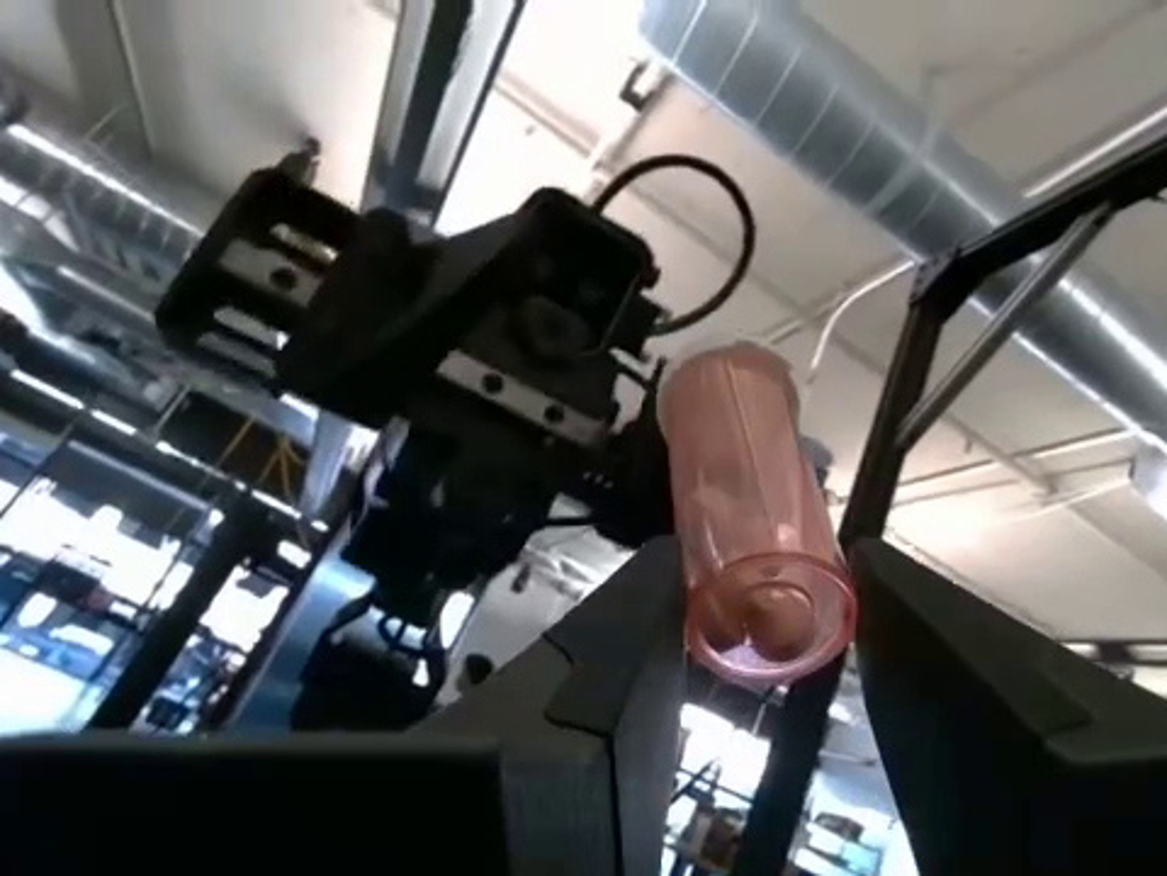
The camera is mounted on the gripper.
Prompt: how wide would u say the pink bottle is
Tell me briefly.
Response: In reality, the pink bottle is 2.2 centimeters wide.

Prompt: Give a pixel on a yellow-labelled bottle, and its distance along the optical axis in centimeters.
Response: I can't see the yellow-labelled bottle here.

